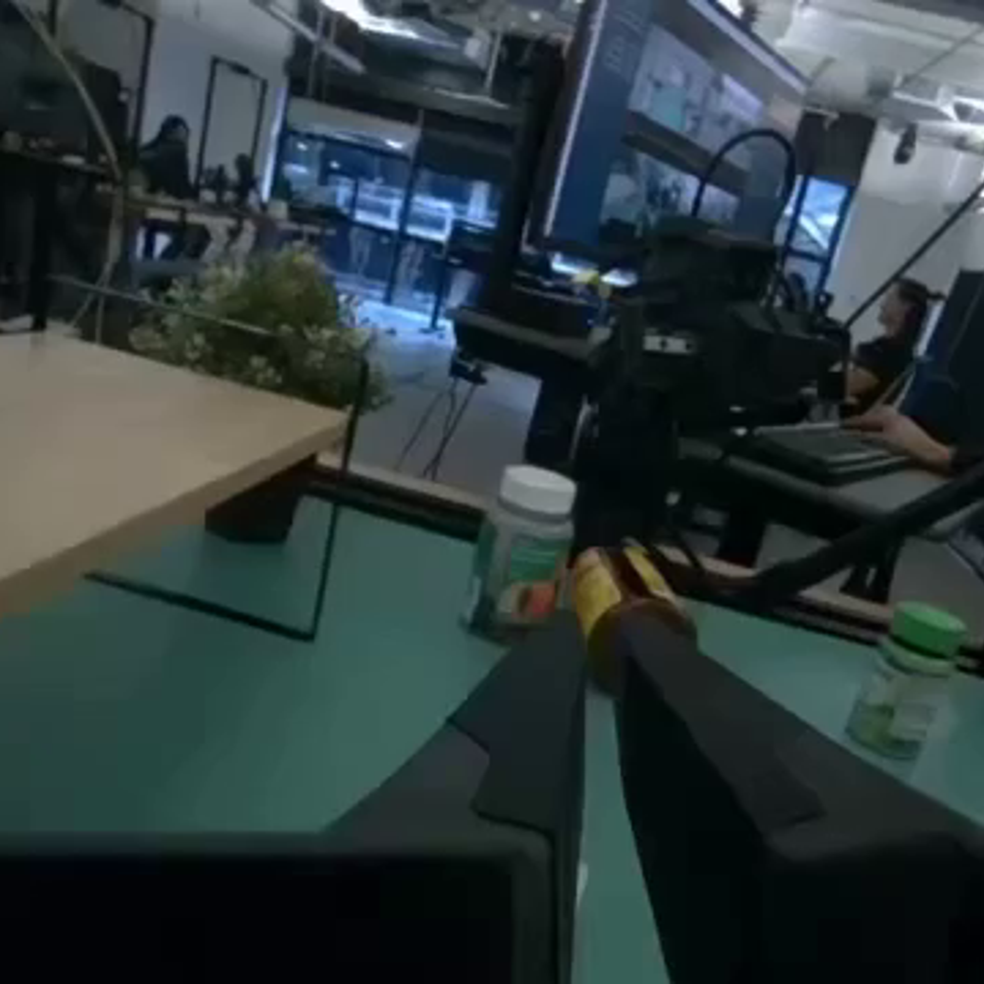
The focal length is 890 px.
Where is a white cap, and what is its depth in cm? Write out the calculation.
Position in the image: (539, 490)
Edges: (505, 479), (572, 502)
Apparent size = √((572 − 505)² + (502 − 479)²) = 71 px
Real size ≈ 4.8 cm
Depth = focal length × real size / apparent size = 890 × 4.8 / 71 = 60.2 cm
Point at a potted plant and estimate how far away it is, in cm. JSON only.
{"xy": [252, 326], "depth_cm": 58.7}
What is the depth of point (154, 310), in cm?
61.5
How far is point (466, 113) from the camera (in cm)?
442.3
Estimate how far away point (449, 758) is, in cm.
6.9
